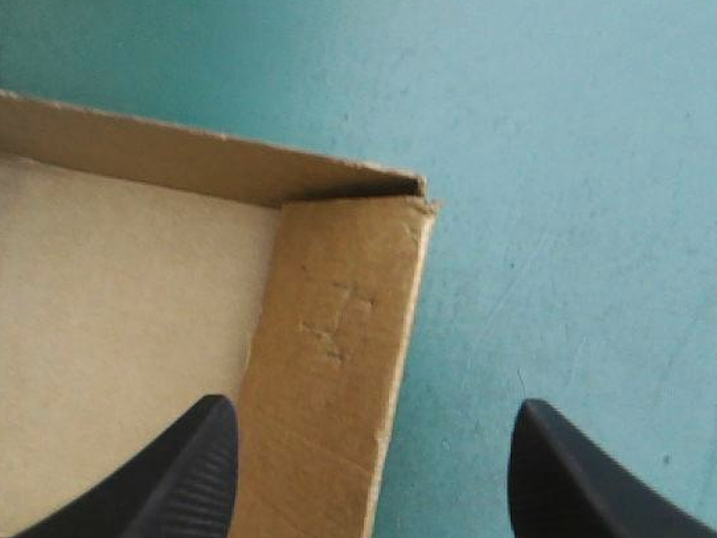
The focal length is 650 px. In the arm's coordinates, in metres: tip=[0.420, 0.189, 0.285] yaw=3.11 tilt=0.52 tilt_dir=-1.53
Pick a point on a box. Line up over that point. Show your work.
Box: at (143, 266)
Spot straight below the gripper: (379, 416)
Error right in the picture ≈ -0.114 m
Error up in the picture ≈ 0.061 m
Picture right, in the arm's axes = (cos(yaw), sin(yaw)) = (cos(3.11), sin(3.11)) = (-1.000, 0.032)
Picture up, in the arm's axes = (-sin(yaw), cos(yaw)) = (-0.032, -1.000)
Move = error right × picture right + error up × picture up = -0.114 × (-1.000, 0.032) + 0.061 × (-0.032, -1.000) = (0.112, -0.065) m
New position = tip + move = (0.420, 0.189) + (0.112, -0.065) = (0.532, 0.124) m
Length of the move = √(0.112² + (-0.065)²) = 0.129 m
Already lined up (within 0.02 m)? 0.129 ≥ 0.02, so no
